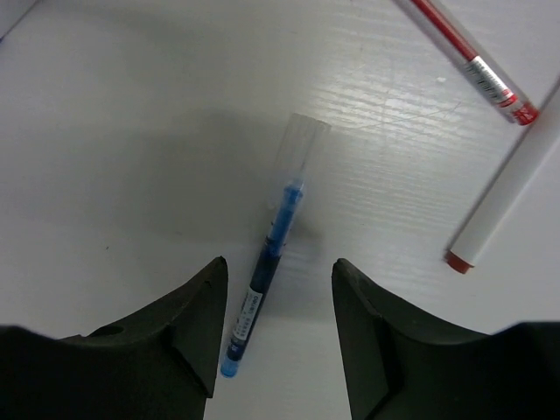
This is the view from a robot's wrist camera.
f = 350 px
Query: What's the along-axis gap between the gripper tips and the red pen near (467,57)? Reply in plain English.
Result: About 5.1 centimeters along the axis.
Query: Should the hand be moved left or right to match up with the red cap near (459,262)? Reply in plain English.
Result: It's right for the red cap near (459,262).
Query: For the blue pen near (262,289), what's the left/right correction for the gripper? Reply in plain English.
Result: 0.8 centimeters to the left, roughly.
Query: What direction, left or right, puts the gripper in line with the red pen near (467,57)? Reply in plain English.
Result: From what I can see, right.
